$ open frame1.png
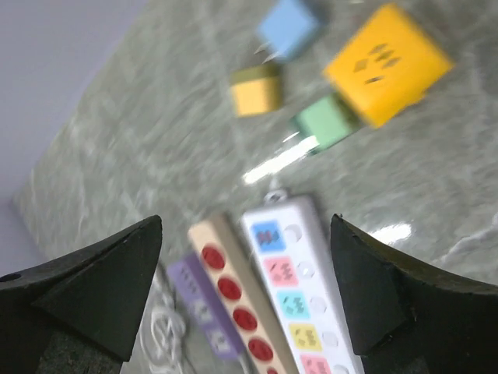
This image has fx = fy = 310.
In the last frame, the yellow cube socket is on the right.
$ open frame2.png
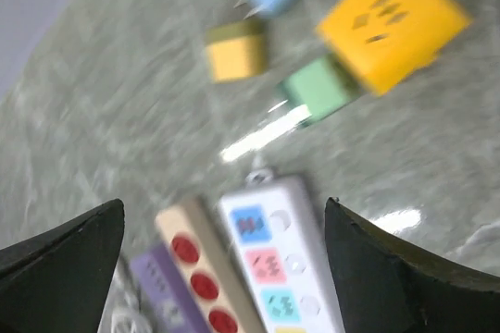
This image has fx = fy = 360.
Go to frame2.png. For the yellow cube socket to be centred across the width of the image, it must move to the left.
